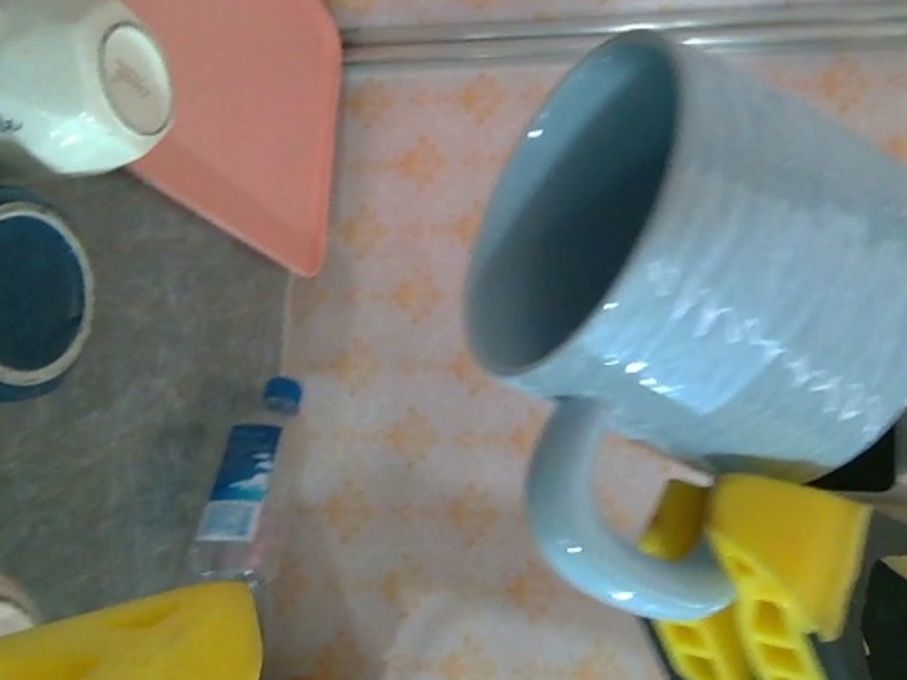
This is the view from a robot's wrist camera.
quick check: the white cup at (62,71) left or right of the tool tip left
how far is the white cup at (62,71) in front of gripper along the direction its pointing
Give it in m. Leave out the unit. 0.22
up/down in my cam frame to face the white cup at (62,71) up
